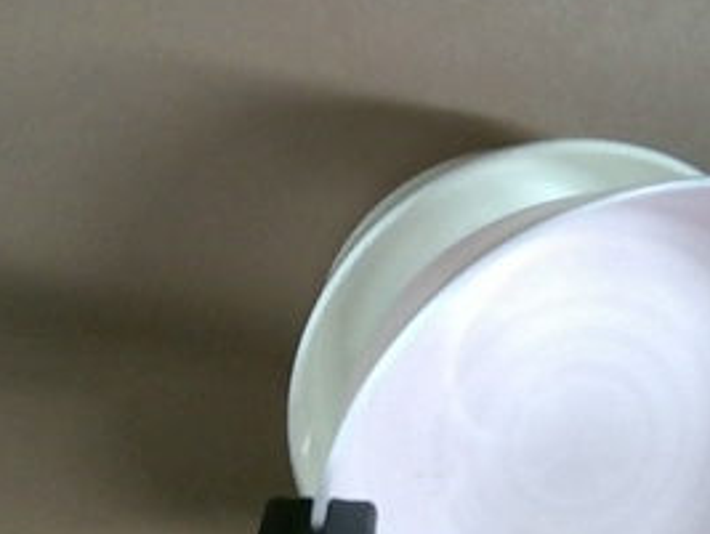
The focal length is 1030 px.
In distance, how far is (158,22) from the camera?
0.23 meters

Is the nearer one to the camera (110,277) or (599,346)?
(599,346)

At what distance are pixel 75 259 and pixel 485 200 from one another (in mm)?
96

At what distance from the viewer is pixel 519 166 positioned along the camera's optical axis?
0.788ft

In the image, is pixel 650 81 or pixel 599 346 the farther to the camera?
pixel 650 81

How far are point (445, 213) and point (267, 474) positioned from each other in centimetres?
8.4

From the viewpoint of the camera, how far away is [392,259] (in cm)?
23.3

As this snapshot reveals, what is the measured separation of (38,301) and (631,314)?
135mm

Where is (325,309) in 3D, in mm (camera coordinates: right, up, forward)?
(-6, -9, 237)

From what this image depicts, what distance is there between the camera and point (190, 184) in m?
0.24

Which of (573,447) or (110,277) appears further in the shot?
(110,277)

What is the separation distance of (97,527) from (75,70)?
11.5 cm

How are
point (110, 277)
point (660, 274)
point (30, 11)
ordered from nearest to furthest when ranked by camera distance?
1. point (660, 274)
2. point (30, 11)
3. point (110, 277)

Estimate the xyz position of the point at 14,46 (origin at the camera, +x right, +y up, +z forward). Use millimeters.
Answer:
(-75, 49, 227)

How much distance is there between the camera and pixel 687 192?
0.18 m

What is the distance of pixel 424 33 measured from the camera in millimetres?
239

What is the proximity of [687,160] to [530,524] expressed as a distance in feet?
0.34

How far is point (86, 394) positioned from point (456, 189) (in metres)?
0.10

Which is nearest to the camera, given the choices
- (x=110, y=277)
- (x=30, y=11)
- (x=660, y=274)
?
(x=660, y=274)

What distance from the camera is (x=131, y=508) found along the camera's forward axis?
264mm

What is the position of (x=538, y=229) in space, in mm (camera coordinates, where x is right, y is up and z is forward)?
(30, 6, 167)

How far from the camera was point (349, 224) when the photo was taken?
25.0cm

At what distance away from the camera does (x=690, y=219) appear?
19.2 cm
